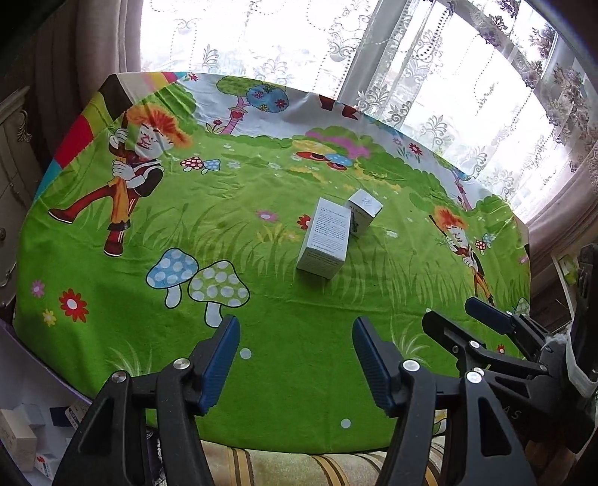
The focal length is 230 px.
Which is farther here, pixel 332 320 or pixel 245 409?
pixel 332 320

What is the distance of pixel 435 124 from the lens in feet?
1.563

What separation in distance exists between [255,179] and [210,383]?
28.7cm

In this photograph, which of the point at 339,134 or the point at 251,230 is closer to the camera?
the point at 251,230

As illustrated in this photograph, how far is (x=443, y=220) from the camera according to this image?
1.346 ft

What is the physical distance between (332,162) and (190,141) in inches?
10.19

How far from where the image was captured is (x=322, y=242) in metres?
0.226

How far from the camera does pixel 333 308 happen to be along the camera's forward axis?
0.230m

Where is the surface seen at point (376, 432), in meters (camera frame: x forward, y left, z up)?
(0.165, -0.079, -0.167)

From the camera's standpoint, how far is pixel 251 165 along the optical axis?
0.326 m

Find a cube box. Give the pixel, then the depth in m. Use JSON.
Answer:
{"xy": [363, 210], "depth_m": 0.267}

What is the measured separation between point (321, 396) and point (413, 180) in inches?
18.71

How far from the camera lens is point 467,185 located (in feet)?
1.648

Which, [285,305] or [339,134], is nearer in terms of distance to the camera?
[285,305]

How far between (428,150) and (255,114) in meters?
0.473

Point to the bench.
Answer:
[233,466]

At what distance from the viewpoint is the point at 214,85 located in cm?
39.8

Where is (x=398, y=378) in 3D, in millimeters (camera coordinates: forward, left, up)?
(69, -37, -43)

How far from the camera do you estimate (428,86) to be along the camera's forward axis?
1.314ft

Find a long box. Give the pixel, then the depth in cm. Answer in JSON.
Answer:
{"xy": [326, 239], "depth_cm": 23.0}
